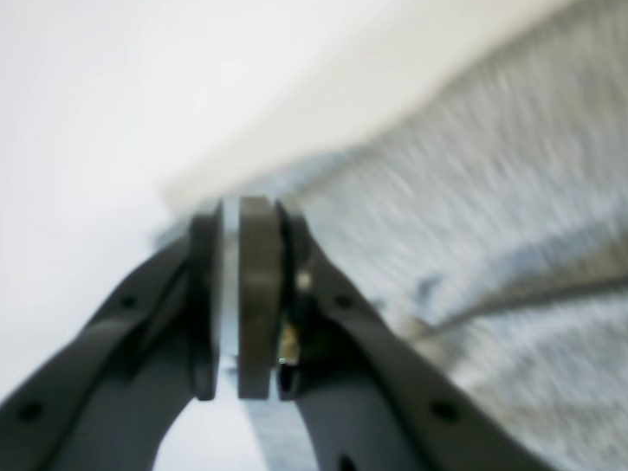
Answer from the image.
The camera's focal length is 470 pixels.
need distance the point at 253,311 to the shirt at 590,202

approx. 0.140 metres

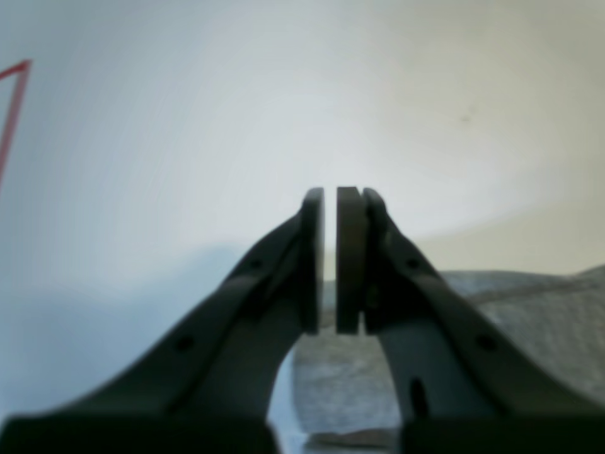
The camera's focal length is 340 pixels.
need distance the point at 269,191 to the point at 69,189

approx. 0.200 metres

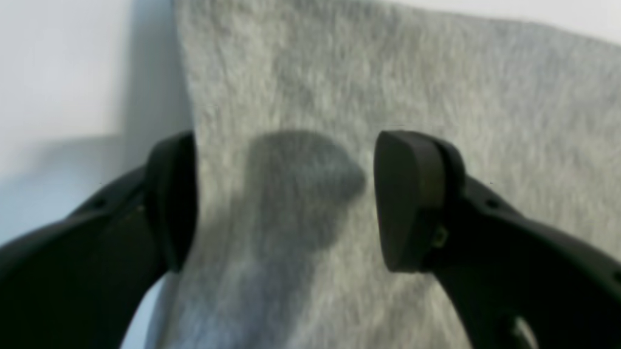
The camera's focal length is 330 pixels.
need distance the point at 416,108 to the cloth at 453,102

approx. 0.015 metres

